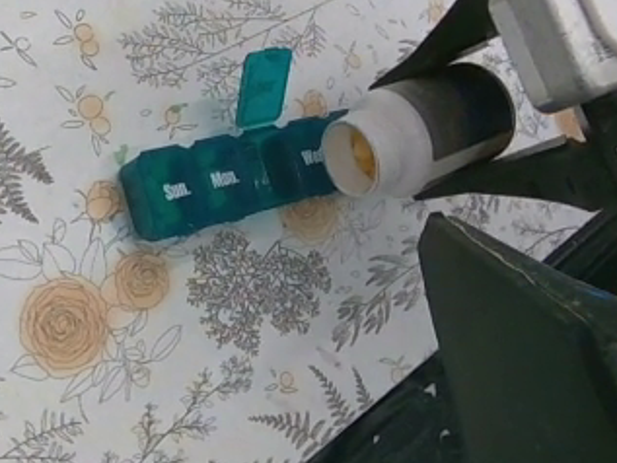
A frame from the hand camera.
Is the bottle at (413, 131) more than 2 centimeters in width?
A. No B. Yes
B

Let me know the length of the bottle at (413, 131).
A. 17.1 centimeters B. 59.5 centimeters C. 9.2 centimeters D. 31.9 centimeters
C

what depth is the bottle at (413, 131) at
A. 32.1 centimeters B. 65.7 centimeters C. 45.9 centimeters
A

